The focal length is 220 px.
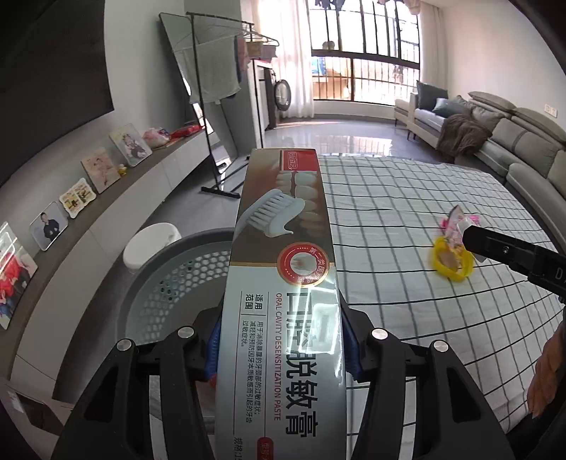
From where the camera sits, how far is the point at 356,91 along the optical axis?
2.772 m

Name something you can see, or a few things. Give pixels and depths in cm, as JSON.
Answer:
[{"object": "long toothpaste box", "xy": [283, 283], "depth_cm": 9.6}, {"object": "grey perforated basket", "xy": [170, 283], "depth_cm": 30.1}, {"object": "small white stool", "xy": [152, 244], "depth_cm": 69.7}]

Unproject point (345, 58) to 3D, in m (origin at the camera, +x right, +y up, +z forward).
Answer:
(0.953, 2.762, 2.406)

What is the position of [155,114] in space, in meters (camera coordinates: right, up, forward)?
(-0.854, 0.822, 1.097)

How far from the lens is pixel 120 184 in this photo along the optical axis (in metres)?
0.733

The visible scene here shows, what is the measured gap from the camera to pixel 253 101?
1.512 metres

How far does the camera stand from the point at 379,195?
0.393 metres

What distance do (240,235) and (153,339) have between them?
269 millimetres

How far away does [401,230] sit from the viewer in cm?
31.2

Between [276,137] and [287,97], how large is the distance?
86.1 cm

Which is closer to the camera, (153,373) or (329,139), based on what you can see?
(153,373)

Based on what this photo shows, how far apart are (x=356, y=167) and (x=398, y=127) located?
3.029 metres

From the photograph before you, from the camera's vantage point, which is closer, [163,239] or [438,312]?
[438,312]

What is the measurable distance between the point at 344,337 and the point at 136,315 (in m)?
0.281

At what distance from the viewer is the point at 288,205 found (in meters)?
0.124

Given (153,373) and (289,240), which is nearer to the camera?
(153,373)

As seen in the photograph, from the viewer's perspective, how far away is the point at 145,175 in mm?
813

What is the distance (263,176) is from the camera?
0.140 metres
